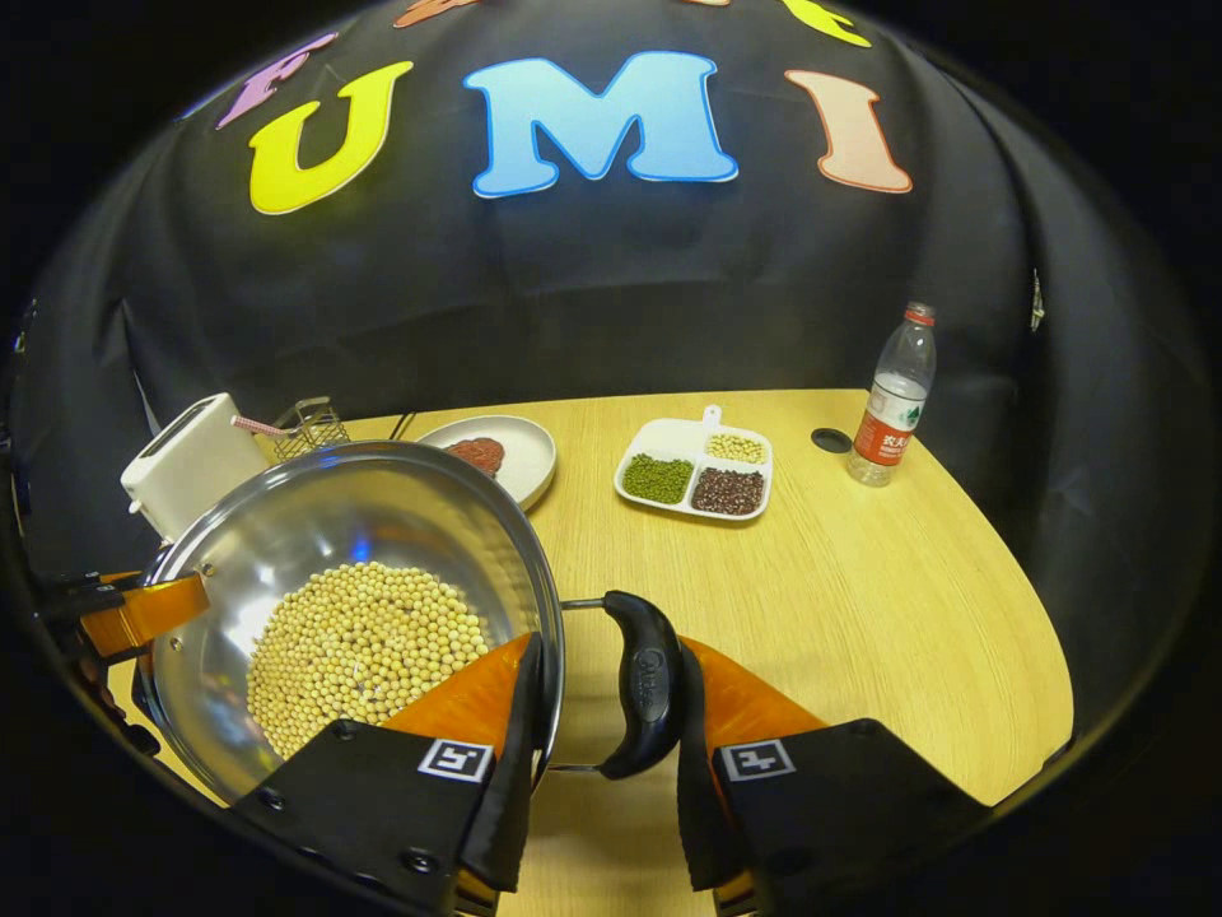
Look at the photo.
1. For a 7.7 cm opening, is the plate at 671,437 narrow enough? Answer yes or no.
No
2. If you measured straight from the pot at 377,501 to the plate at 671,437 with a ruler, what would you get? (Unit: cm)
35.1 cm
